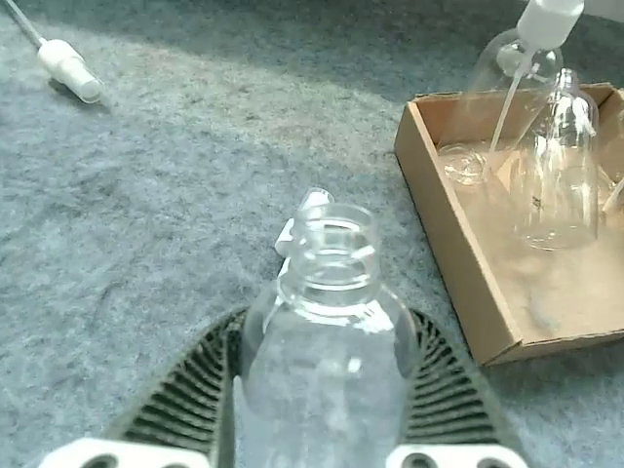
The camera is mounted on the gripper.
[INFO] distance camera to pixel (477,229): 27 centimetres
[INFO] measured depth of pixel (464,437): 8 centimetres
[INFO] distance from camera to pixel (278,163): 28 centimetres
